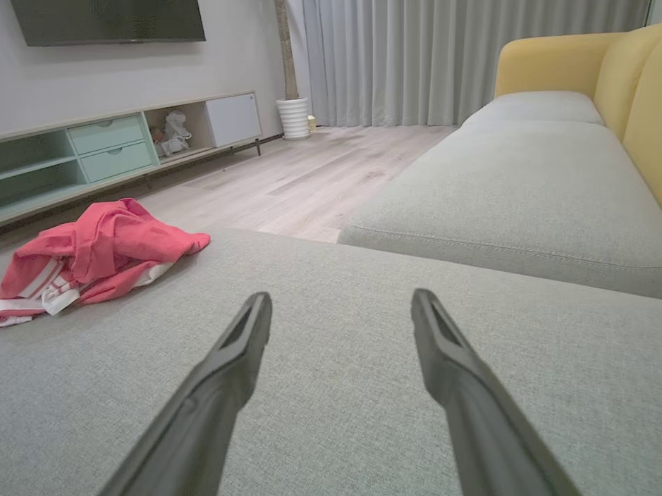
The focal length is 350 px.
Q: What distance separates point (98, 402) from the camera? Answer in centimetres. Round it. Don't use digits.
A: twenty-eight centimetres
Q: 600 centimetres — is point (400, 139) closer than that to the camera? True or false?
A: true
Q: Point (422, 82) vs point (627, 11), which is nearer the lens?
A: point (627, 11)
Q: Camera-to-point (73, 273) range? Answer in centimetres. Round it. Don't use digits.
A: forty centimetres
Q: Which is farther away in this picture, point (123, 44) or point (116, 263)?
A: point (123, 44)
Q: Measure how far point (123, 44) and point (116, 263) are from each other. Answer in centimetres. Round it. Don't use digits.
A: two hundred sixty-one centimetres
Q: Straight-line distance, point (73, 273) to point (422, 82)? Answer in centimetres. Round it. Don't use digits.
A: three hundred eighty-seven centimetres
